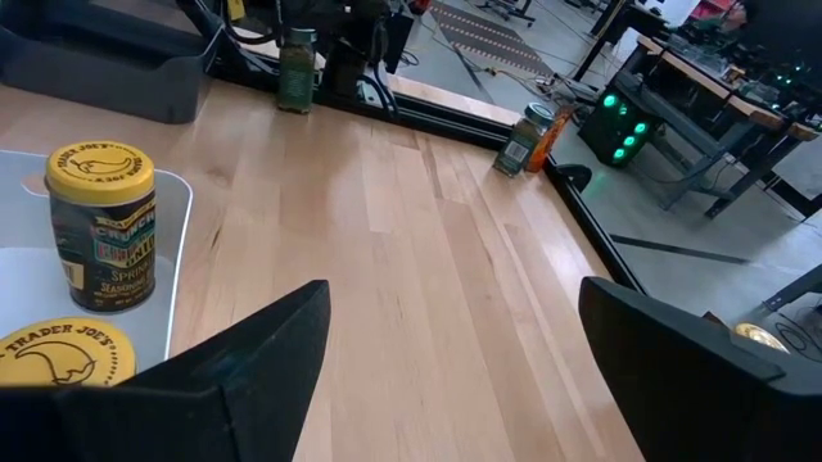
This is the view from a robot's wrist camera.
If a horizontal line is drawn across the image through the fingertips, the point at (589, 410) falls below it.
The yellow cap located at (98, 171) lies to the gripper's left.
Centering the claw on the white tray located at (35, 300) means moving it 25.5 cm left and 8.3 cm down.
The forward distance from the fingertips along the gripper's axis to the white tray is 14.1 cm.
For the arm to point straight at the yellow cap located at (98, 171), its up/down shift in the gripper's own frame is 0.6 cm up.
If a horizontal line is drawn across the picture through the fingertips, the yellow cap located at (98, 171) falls above it.
